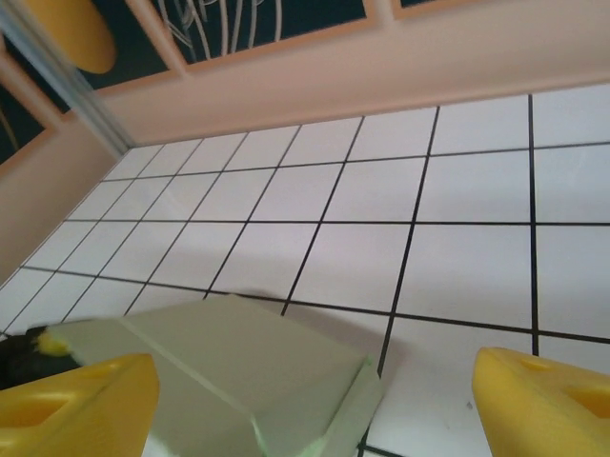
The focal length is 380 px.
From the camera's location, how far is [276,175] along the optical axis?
50.3 centimetres

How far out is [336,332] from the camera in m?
0.31

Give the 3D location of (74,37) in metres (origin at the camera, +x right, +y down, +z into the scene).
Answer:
(-0.399, -0.338, 0.647)

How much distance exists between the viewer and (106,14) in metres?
0.59

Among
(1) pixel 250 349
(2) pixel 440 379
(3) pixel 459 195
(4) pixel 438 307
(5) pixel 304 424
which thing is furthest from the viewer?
(3) pixel 459 195

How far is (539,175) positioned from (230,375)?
1.053 feet

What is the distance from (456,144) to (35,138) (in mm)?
714

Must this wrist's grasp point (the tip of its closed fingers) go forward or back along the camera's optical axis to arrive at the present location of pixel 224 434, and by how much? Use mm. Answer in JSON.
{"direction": "forward", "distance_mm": 64}

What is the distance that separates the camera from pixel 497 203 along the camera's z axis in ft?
1.12

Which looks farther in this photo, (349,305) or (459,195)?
(459,195)

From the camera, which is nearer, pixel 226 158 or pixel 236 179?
pixel 236 179

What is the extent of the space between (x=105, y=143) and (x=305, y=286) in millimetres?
647

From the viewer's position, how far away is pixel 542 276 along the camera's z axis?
0.28 meters

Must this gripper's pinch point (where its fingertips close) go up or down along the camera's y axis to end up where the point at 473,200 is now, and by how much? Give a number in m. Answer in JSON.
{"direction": "up", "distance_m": 0.065}

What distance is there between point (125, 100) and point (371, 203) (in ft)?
1.88

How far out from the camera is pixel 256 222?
452 millimetres

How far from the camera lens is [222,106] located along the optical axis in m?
0.65

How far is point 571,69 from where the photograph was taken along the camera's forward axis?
418 mm

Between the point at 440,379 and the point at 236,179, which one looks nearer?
the point at 440,379

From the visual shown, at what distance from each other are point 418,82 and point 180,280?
39.2cm

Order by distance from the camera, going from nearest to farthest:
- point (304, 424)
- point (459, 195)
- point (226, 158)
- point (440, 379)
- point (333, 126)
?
point (304, 424), point (440, 379), point (459, 195), point (333, 126), point (226, 158)

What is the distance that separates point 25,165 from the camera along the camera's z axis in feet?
2.18

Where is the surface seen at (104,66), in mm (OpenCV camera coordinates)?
(-362, -301, 675)

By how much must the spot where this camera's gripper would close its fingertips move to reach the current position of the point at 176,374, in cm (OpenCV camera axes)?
(-7.0, 4.1, 10.7)

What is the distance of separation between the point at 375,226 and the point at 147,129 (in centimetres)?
58.7

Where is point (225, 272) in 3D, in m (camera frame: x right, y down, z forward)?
(-0.087, 0.044, 0.413)

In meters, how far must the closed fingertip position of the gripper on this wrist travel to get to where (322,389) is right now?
0.13
